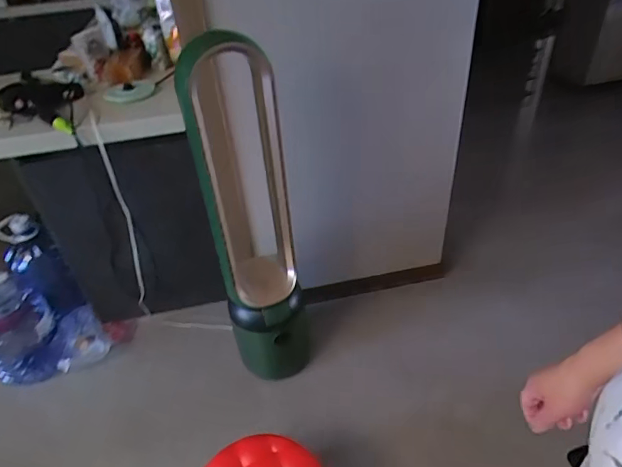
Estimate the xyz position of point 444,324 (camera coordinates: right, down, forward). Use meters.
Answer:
(0.458, 0.312, 1.534)

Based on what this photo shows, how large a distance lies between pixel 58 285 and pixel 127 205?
566mm

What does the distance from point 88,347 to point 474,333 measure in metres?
1.360

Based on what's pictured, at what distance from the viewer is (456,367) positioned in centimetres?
144.8

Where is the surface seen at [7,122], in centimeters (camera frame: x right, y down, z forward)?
(-83.5, -30.5, 122.7)

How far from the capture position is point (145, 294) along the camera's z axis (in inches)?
58.95

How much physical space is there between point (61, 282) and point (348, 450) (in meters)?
1.158

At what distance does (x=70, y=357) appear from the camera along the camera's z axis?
1.579 m

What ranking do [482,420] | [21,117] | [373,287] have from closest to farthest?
[21,117] → [482,420] → [373,287]

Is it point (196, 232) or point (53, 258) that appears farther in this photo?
point (53, 258)

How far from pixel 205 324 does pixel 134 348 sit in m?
0.268

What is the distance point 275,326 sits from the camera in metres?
1.305

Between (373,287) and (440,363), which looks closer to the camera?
(440,363)

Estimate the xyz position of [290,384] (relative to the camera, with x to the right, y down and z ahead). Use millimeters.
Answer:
(-65, 491, 1457)

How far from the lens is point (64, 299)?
5.432 ft

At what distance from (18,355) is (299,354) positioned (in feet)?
3.069

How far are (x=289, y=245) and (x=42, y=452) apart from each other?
98.1 centimetres

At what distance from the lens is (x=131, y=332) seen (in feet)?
5.525

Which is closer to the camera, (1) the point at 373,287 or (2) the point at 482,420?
(2) the point at 482,420

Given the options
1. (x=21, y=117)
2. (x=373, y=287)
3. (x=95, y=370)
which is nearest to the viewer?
(x=21, y=117)

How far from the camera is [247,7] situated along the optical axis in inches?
48.47

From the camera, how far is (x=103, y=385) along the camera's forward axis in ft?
5.058

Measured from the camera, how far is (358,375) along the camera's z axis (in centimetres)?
143.8
